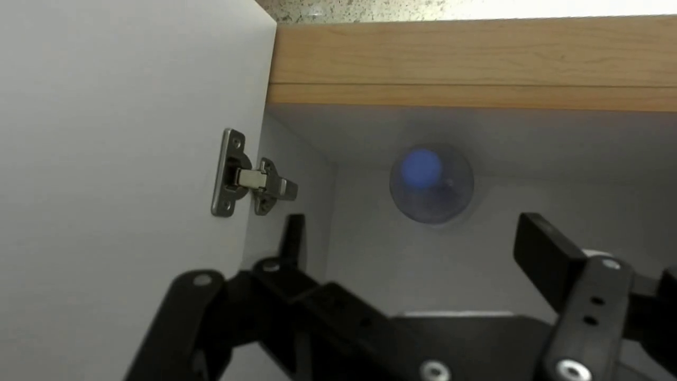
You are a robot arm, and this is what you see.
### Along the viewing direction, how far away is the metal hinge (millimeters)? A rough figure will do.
It's roughly 291 mm from the lens.

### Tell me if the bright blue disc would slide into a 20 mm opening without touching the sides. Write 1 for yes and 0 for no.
0

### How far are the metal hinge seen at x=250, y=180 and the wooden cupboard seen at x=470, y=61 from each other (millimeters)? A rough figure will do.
Around 184 mm.

